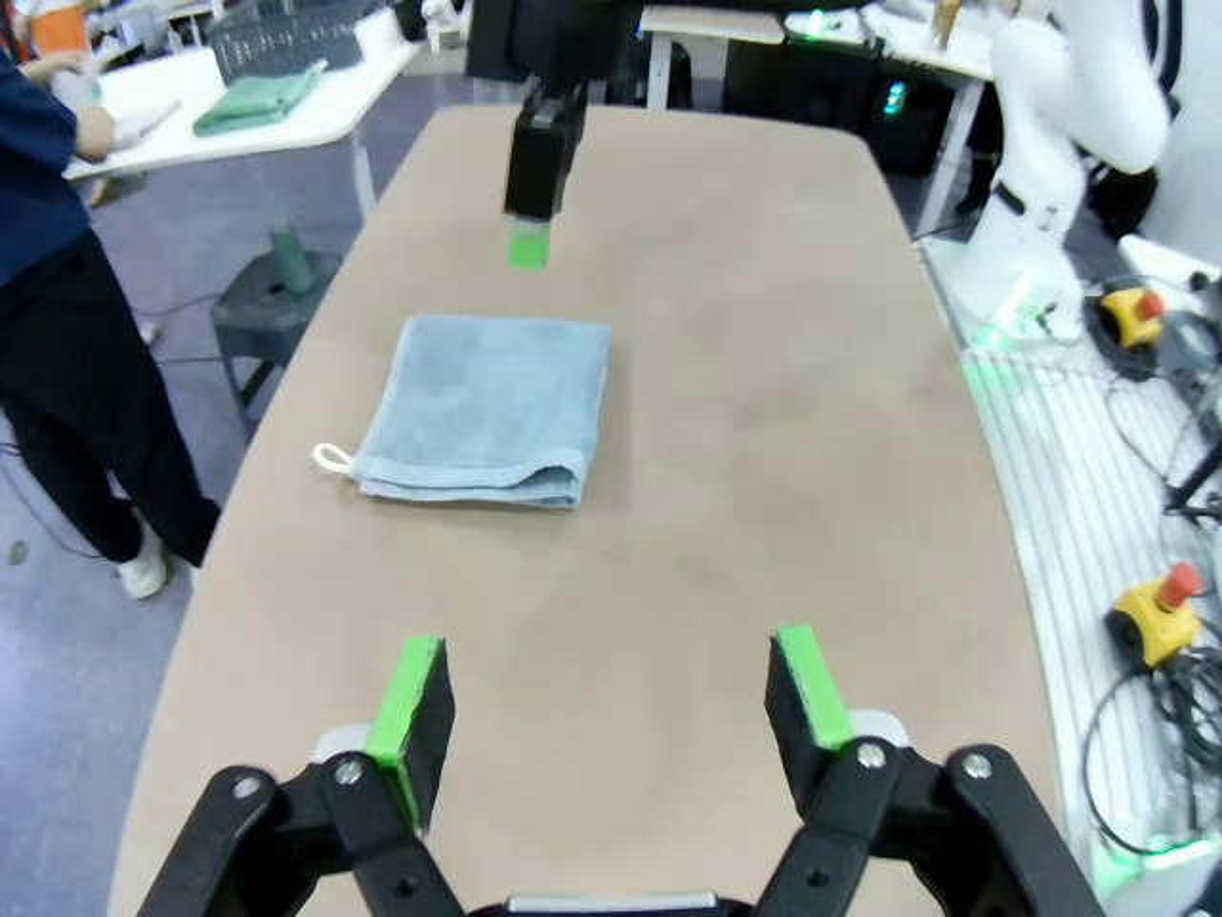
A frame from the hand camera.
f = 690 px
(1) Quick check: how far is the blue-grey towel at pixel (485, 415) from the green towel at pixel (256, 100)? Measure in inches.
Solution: Approximately 29.5 in
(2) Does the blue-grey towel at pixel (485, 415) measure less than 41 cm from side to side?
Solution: Yes
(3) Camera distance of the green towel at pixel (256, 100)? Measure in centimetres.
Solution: Approximately 84.6 cm
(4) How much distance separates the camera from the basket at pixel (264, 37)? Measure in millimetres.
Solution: Approximately 929 mm
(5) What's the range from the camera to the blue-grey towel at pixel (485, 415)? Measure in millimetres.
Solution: Approximately 520 mm
